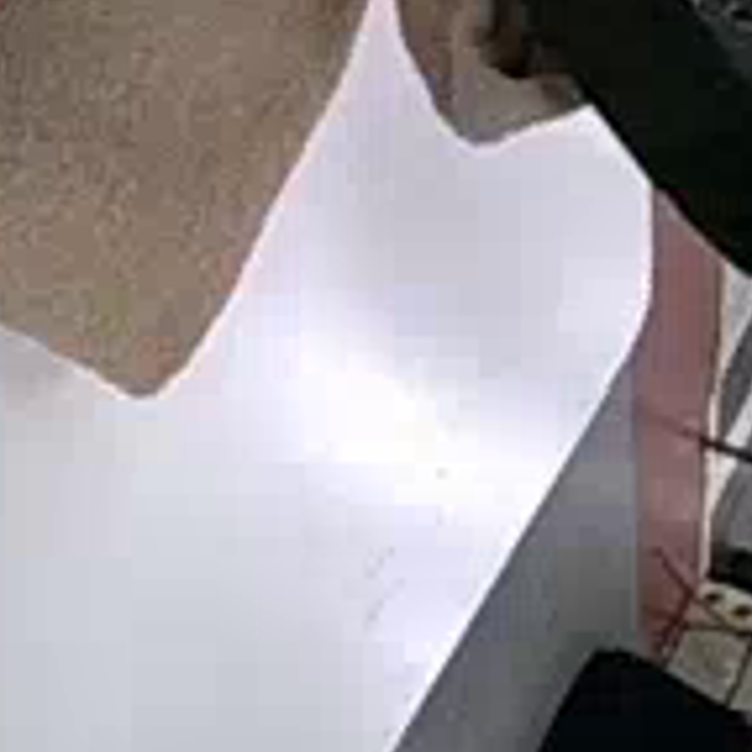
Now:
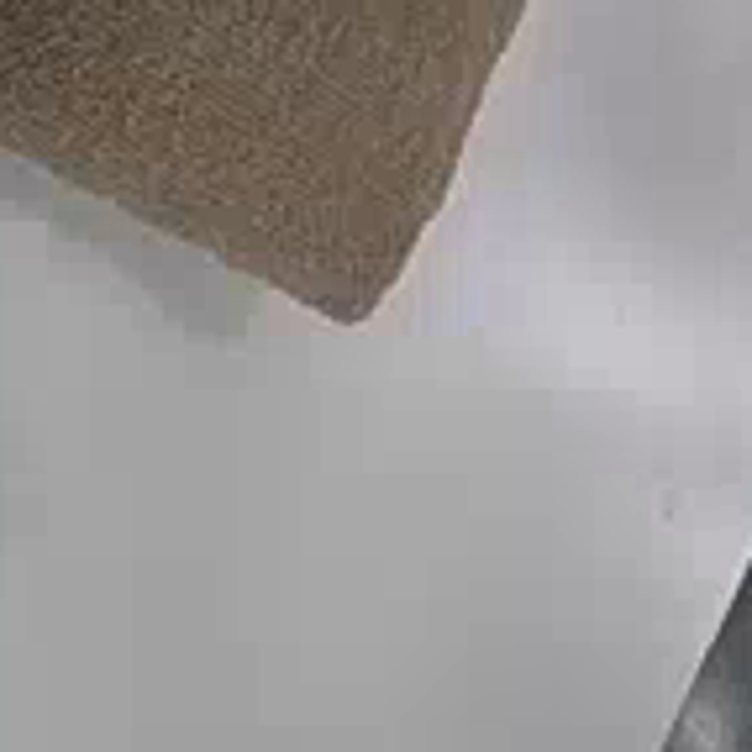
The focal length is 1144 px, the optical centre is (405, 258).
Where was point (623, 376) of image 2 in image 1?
[366, 468]
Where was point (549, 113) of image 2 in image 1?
[328, 237]
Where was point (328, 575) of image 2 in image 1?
[85, 618]
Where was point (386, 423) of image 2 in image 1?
[154, 487]
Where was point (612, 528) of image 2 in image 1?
[342, 604]
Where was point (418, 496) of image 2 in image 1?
[173, 556]
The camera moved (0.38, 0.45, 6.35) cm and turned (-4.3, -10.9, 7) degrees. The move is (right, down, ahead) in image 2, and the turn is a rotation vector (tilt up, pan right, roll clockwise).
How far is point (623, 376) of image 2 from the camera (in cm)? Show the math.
Same point in image 1: (366, 468)
Lens distortion: small
Without the rotation = (366, 468) rotated by (4.3, 10.9, -7) degrees = (605, 372)
Parallax in x = 605 − 623 = -18 px
Pixels from centre = 605 − 405 = 200 px
Depth = (focal length × move right − pixels from centre × move ahead) / parallax = (1144 × 0.38 − 200 × 6.35) / (-18) = (434.72 − 1270) / (-18) = -835.28 / (-18) = 46.4 cm
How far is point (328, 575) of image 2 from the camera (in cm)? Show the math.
Same point in image 1: (85, 618)
Lens distortion: small
Without the rotation = (85, 618) rotated by (4.3, 10.9, -7) degrees = (352, 538)
Parallax in y = 538 − 575 = -37 px
Pixels from centre = 538 − 258 = 280 px
Depth = (focal length × move down − pixels from centre × move ahead) / parallax = (1144 × 0.45 − 280 × 6.35) / (-37) = (514.8 − 1778) / (-37) = -1263.2 / (-37) = 34.1 cm
